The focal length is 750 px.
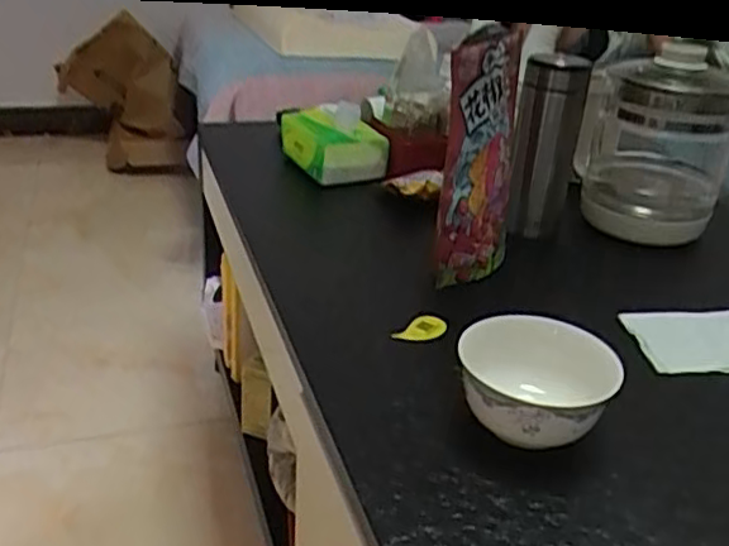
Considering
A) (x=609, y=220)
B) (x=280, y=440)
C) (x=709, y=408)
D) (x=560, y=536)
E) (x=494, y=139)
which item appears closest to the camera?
(x=560, y=536)

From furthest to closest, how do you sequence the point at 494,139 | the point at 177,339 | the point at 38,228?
1. the point at 38,228
2. the point at 177,339
3. the point at 494,139

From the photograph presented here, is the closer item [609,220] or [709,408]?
[709,408]

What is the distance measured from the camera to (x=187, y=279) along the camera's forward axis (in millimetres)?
1667

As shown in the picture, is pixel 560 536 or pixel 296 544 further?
pixel 296 544

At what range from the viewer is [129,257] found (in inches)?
68.88

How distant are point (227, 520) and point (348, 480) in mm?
579

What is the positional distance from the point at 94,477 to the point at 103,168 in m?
1.115

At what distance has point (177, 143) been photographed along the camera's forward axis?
186.1cm

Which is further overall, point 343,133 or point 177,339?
point 177,339

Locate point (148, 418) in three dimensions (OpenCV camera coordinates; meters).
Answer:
(-0.350, 0.237, 1.214)

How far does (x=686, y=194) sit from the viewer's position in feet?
2.896

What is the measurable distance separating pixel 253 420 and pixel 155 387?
1.371 ft

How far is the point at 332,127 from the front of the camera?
3.025 feet

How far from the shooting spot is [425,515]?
1.539 ft

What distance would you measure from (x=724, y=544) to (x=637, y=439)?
4.04 inches

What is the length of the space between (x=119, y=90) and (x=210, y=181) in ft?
3.741

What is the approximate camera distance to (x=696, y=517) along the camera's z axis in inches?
18.67

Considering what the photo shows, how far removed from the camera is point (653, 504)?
482 mm

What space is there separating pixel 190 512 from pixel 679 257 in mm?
717

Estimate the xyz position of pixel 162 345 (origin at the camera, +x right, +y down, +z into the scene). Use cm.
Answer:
(-36.7, 13.2, 136.2)

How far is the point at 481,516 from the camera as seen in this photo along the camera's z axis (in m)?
0.463

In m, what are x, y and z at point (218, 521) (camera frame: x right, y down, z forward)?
(-0.197, 0.335, 1.009)
